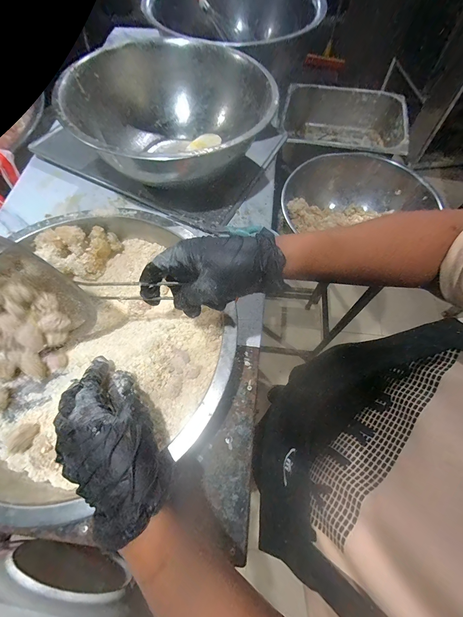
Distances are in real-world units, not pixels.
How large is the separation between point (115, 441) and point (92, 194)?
0.485 meters

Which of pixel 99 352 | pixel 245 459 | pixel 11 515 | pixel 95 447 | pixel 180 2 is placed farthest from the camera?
pixel 180 2

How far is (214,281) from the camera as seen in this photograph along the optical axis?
0.232m

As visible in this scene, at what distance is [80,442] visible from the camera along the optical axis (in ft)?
0.720

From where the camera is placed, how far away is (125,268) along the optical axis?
43.2 centimetres

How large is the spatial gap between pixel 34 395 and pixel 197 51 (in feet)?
2.137

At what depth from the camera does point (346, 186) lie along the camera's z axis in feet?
2.132

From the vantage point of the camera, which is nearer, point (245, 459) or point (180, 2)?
point (245, 459)

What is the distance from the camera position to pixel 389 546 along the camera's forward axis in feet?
0.488

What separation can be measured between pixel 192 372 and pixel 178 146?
506mm

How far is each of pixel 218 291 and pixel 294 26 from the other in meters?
0.833

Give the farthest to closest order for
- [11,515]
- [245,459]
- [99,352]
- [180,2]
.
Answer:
[180,2] → [99,352] → [245,459] → [11,515]

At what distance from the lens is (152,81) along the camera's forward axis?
528mm

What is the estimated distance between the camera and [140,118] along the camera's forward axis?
55.0cm

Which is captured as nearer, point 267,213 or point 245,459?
point 245,459

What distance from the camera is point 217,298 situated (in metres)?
0.237

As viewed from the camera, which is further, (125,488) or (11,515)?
(11,515)

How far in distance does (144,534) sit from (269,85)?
61.6 centimetres

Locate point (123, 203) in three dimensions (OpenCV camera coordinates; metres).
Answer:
(-0.208, -0.203, 0.515)

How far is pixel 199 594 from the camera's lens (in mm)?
203

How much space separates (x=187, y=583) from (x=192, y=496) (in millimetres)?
55

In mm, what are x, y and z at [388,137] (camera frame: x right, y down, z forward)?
(431, -469, 733)

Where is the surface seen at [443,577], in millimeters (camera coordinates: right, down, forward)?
(103, 130, 129)
